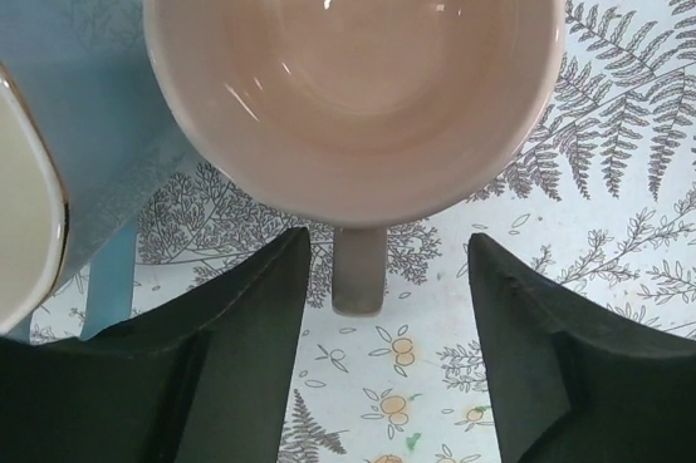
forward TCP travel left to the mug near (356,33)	2.9 inches.
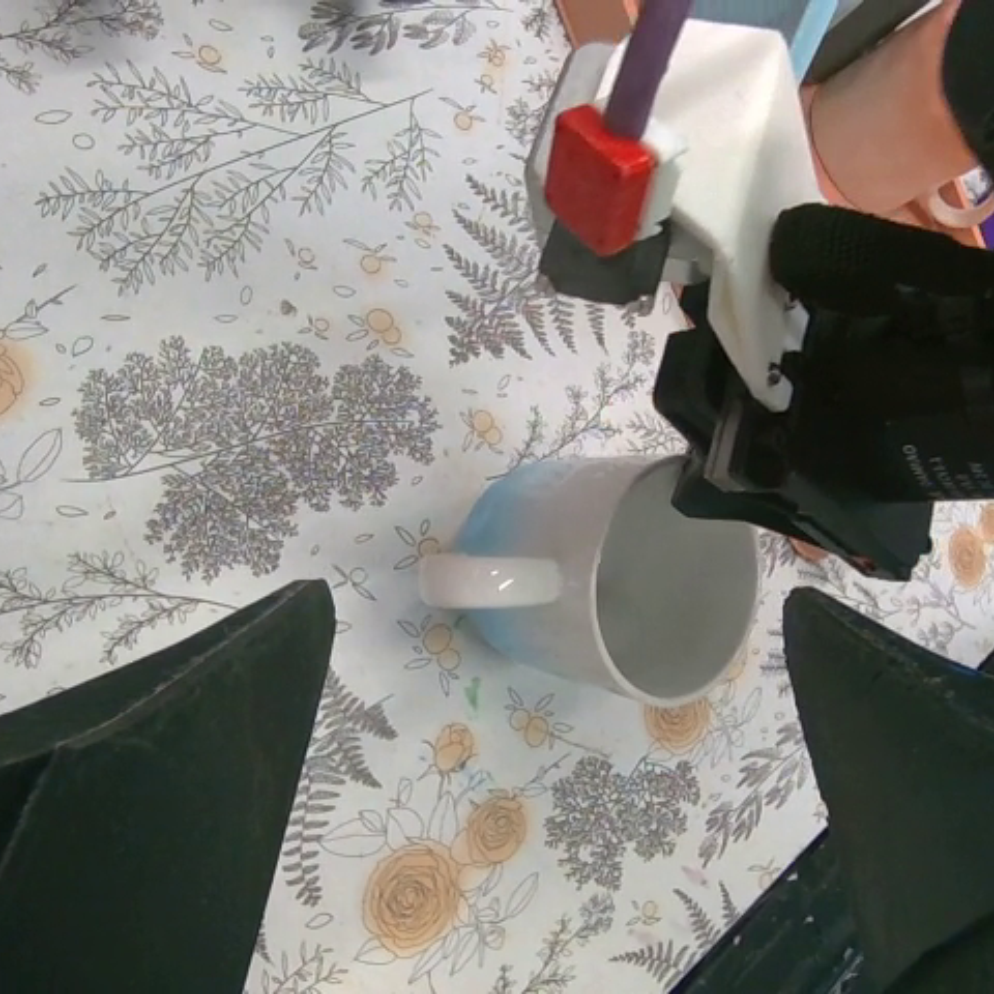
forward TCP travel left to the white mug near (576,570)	2.6 inches.
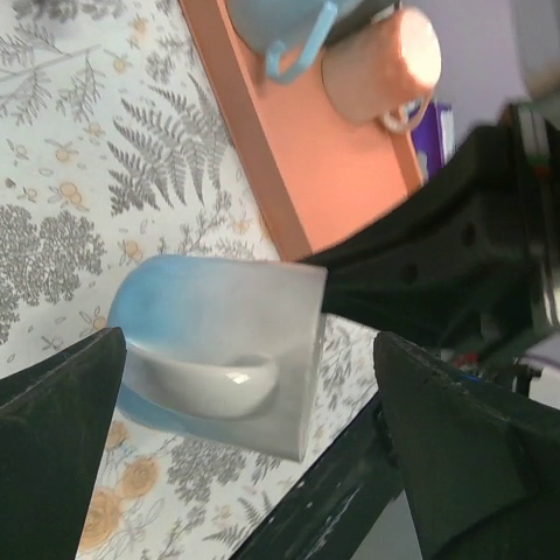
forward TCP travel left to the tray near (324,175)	12.1 inches.
